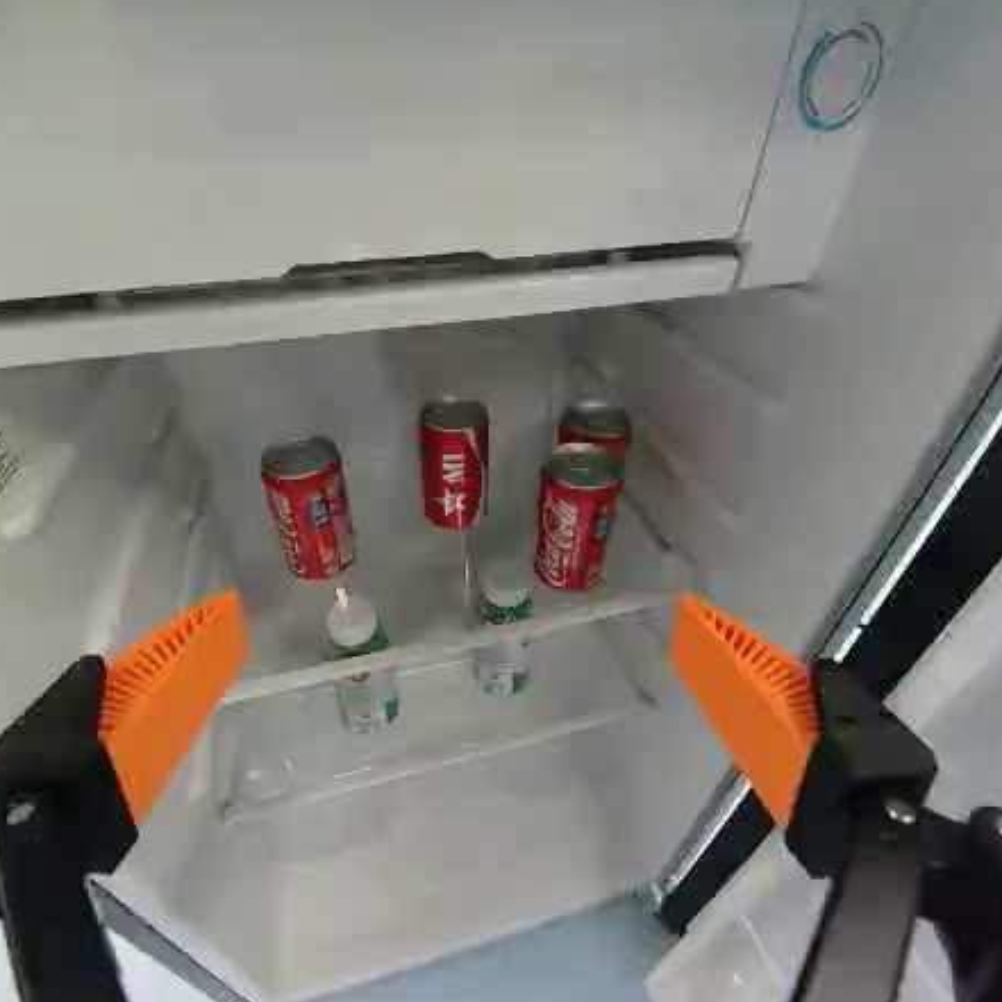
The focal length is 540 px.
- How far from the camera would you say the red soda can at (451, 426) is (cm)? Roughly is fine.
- 42 cm
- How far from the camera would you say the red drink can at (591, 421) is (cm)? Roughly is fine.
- 42 cm
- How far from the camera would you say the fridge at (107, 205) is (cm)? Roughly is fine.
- 18 cm
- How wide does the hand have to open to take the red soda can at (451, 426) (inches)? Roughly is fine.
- 2 in
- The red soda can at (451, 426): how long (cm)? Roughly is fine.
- 11 cm
